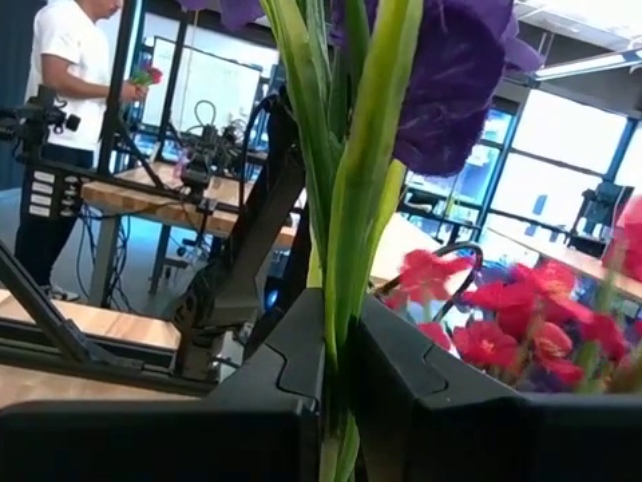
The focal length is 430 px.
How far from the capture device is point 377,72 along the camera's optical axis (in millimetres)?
81

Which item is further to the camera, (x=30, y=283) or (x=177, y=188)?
(x=177, y=188)

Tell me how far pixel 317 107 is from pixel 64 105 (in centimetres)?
200.7

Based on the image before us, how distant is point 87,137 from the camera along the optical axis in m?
1.777

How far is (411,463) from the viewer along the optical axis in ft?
0.202

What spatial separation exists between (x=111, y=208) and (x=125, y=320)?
0.979m

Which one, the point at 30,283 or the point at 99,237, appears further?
the point at 99,237

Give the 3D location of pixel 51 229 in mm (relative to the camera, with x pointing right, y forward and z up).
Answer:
(-1048, 1635, 44)

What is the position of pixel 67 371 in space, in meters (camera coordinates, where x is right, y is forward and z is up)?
(-0.310, 0.516, -0.159)

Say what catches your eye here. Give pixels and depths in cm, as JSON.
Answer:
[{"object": "purple flower", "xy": [444, 67], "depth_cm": 8.9}]

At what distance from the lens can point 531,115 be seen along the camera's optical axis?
4614 mm

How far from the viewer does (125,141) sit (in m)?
1.702

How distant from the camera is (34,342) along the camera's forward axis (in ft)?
1.767

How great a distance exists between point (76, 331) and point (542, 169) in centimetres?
495.1

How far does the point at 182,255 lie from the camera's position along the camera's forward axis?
2904 millimetres

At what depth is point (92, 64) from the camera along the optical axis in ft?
5.721

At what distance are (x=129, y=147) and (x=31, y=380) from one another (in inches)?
55.69

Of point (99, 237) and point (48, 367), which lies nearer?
point (48, 367)
